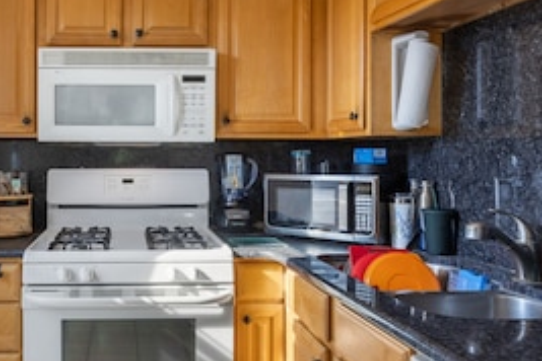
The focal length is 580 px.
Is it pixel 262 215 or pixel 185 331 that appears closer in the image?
pixel 185 331

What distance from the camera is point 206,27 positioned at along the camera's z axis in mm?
2582

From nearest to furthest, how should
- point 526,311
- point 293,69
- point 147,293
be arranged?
point 526,311
point 147,293
point 293,69

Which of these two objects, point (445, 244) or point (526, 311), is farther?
point (445, 244)

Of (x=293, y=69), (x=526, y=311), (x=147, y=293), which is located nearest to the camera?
(x=526, y=311)

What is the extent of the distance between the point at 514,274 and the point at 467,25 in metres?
0.90

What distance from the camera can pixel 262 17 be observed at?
2.64m

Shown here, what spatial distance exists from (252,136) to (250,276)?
26.5 inches

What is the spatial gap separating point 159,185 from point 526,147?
1.49m

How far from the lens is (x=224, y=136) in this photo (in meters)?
2.60

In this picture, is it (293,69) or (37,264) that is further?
(293,69)

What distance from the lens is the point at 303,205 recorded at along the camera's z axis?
8.49ft

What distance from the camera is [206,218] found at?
9.14 feet

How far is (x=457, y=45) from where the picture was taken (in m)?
2.31

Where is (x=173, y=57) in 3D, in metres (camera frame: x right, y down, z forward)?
(-0.43, -0.54, 2.48)

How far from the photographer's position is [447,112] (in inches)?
93.3

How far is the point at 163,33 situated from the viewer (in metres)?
2.52

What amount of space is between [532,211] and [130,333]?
1369 millimetres

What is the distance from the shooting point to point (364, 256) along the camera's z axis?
207cm

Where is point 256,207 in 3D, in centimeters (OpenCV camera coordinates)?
(-9, 13, 292)

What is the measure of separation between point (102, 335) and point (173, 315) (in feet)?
0.90

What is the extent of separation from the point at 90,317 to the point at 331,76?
1464 mm

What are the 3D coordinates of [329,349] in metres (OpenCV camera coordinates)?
(0.16, 0.52, 1.89)
